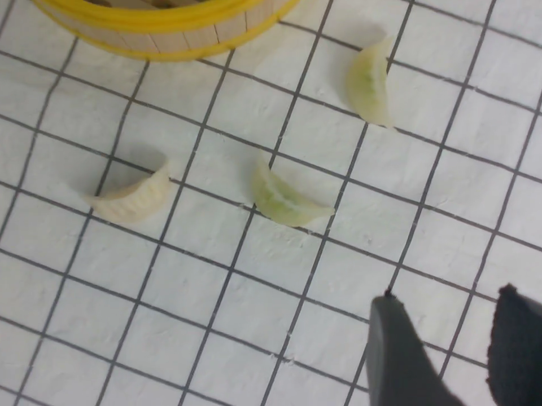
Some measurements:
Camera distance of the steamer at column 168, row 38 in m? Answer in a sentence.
The camera sees the steamer at column 168, row 38 at a depth of 0.286 m.

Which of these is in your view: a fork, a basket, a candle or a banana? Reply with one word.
Basket

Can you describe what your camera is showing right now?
Three dumpling-shaped items, two greenish and one cream, lie on a white cloth with a dark grid, with part of a round yellow-rimmed basket at the top and dark gripper fingers at the lower right.

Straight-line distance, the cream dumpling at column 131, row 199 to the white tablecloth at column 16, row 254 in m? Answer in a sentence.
Measured point to point, the cream dumpling at column 131, row 199 and the white tablecloth at column 16, row 254 are 0.090 m apart.

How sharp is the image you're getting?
Slightly soft, but clear enough

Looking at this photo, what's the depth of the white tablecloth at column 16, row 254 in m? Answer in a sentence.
Looking through the camera, the white tablecloth at column 16, row 254 is about 0.319 m away.

